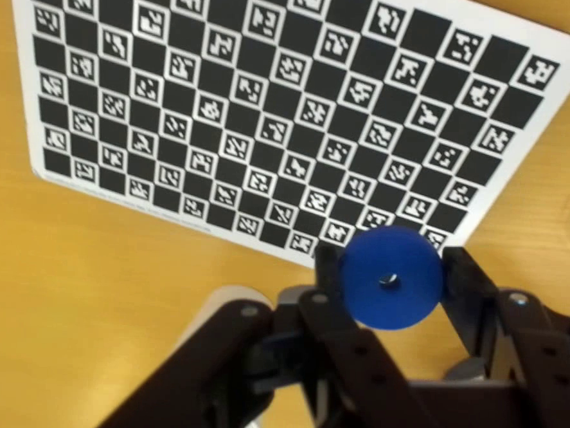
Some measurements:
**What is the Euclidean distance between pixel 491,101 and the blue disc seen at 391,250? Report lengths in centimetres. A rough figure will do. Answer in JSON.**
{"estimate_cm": 14}

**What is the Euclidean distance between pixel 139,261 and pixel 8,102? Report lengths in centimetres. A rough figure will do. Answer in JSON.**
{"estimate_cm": 15}

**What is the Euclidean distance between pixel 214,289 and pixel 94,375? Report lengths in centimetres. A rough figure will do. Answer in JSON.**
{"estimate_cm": 20}

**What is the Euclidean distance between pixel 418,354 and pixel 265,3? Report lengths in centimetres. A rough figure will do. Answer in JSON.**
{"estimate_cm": 29}

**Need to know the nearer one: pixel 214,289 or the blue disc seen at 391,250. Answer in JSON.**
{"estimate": "blue disc seen at 391,250"}

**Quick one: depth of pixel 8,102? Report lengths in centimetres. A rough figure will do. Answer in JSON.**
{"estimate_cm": 32}

